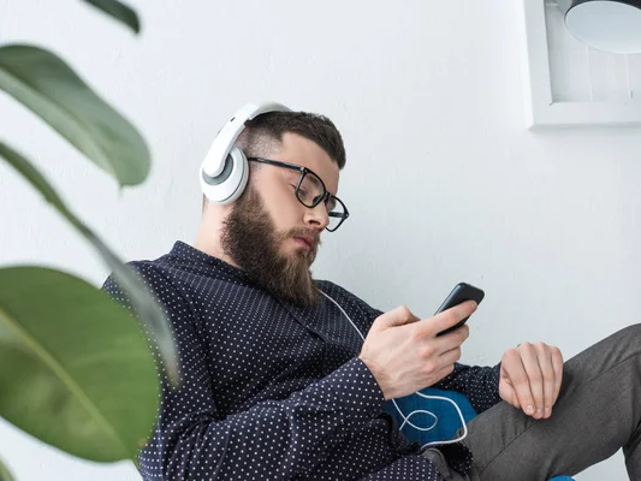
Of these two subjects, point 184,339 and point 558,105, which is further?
point 558,105

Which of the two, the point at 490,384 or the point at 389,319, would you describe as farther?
the point at 490,384

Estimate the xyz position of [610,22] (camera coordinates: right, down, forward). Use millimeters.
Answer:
(568, -428, 1604)

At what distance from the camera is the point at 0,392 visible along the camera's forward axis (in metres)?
0.24

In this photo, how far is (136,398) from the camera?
0.77 feet

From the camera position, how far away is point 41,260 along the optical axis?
1.44 metres

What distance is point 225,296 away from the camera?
1.25 meters

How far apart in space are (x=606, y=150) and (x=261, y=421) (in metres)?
1.15

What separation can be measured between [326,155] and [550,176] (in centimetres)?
59

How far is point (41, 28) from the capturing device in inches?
59.9

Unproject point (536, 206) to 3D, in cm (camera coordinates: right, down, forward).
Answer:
(46, -7, 176)

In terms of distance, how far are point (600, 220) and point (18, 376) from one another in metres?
1.70

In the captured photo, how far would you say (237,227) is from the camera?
136 cm

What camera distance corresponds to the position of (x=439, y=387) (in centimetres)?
146

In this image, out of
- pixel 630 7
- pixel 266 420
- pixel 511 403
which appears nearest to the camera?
pixel 266 420

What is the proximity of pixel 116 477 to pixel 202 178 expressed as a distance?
542 millimetres

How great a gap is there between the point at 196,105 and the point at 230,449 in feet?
2.57

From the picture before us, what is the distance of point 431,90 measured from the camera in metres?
1.73

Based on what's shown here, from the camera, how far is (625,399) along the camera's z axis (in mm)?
1210

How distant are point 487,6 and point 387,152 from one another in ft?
1.38

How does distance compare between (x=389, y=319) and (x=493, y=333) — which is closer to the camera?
(x=389, y=319)

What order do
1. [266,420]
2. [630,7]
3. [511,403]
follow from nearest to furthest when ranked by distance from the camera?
1. [266,420]
2. [511,403]
3. [630,7]

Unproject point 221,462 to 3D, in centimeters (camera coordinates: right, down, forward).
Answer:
(-12, 27, 99)
